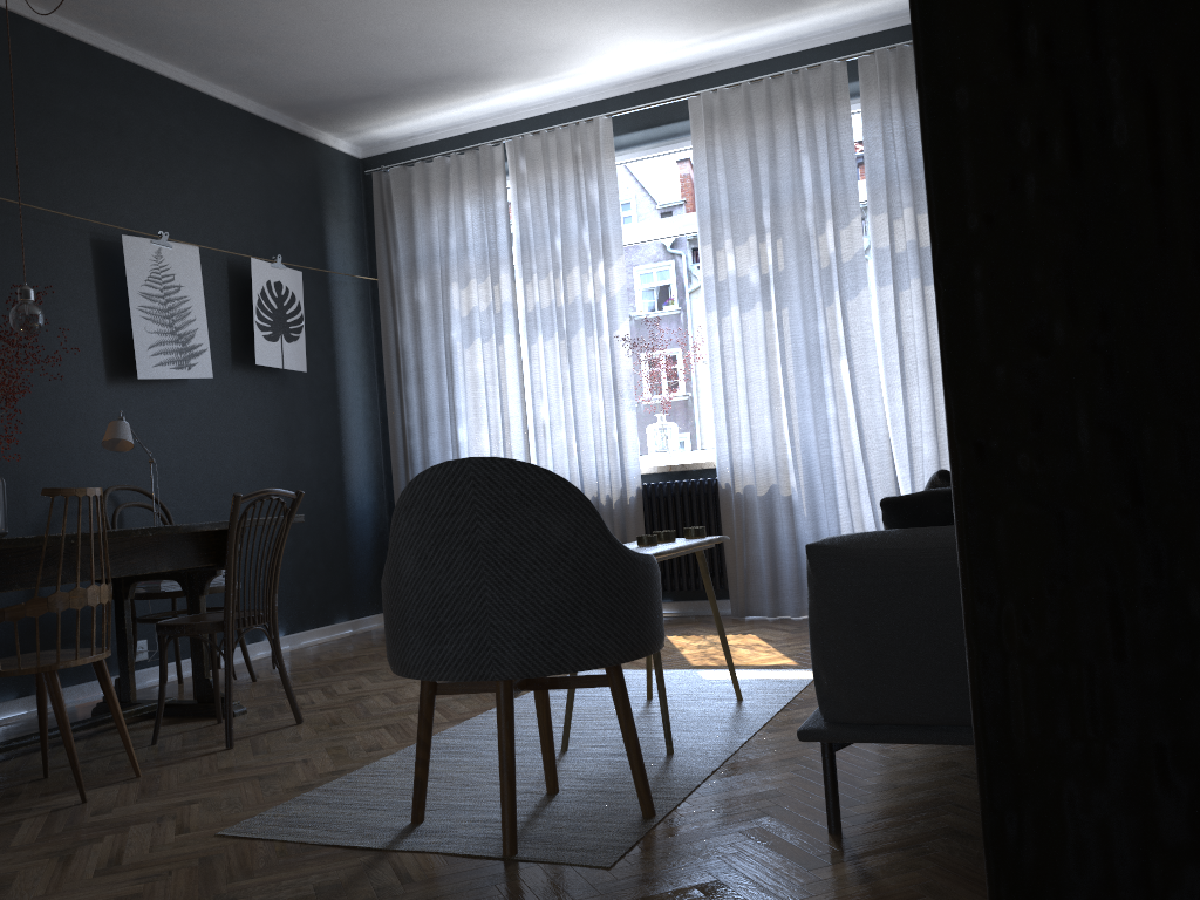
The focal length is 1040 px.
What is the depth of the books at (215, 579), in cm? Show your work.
Edges: (140, 581), (224, 578)
Actual span ≈ 36.4 cm
Apparent span = √((224 - 140)² + (581 - 578)²) = 84 px
Distance = focal length · actual span / apparent span = 1040 · 36.4 / 84 = 450.7 cm
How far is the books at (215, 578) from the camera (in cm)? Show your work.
Edges: (142, 582), (224, 571)
Actual span ≈ 35.7 cm
Apparent span = √((224 - 142)² + (582 - 571)²) = 83 px
Distance = focal length · actual span / apparent span = 1040 · 35.7 / 83 = 447.3 cm
